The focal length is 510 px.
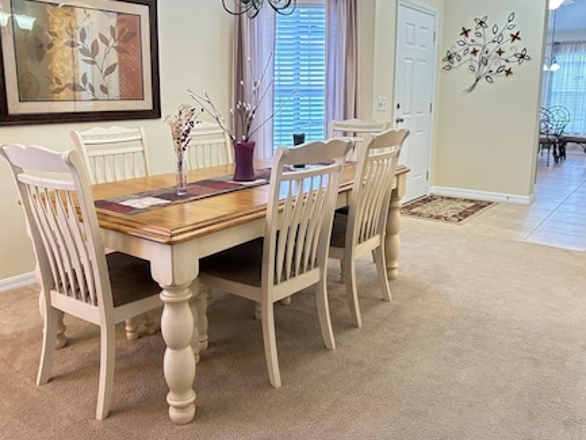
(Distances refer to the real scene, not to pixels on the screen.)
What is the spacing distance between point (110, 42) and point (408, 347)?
2.69 metres

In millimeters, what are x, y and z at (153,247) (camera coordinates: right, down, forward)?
(-471, 89, 1726)

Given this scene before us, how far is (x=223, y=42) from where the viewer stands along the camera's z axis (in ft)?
14.0

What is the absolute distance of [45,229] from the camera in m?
1.83

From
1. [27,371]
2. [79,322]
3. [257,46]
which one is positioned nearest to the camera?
[27,371]

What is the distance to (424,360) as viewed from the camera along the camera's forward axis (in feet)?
7.59

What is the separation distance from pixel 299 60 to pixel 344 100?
57cm

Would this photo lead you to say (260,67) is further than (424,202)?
No

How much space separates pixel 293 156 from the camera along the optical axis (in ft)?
6.12

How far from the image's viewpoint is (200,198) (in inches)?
85.8

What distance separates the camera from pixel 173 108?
12.9 ft

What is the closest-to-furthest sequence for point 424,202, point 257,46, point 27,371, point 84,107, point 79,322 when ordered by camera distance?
point 27,371 → point 79,322 → point 84,107 → point 257,46 → point 424,202

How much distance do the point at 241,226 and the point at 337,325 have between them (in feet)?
3.16

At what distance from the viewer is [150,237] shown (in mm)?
1704

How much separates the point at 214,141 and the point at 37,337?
153 cm

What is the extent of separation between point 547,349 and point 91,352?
2.10 m

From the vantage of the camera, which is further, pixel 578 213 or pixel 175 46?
pixel 578 213

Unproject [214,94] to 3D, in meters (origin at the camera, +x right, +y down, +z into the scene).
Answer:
(-0.67, -1.07, 4.28)

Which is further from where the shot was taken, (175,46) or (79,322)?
(175,46)

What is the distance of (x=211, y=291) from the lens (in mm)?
3083

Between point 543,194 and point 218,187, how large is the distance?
16.0 ft

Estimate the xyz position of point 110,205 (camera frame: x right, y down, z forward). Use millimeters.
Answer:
(-739, -62, 2057)

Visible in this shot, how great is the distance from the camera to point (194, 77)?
4068 mm
